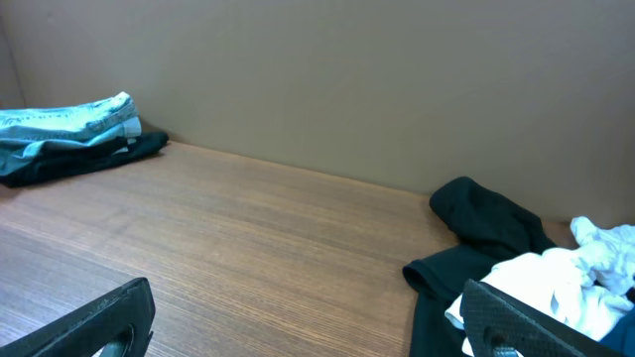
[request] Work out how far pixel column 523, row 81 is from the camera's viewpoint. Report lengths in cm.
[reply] 48.9 centimeters.
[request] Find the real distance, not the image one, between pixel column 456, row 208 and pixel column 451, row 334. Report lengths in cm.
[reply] 23.0 centimeters.
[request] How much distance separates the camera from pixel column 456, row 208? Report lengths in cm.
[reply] 48.3 centimeters.
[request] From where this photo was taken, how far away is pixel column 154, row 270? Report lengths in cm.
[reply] 36.6 centimeters.
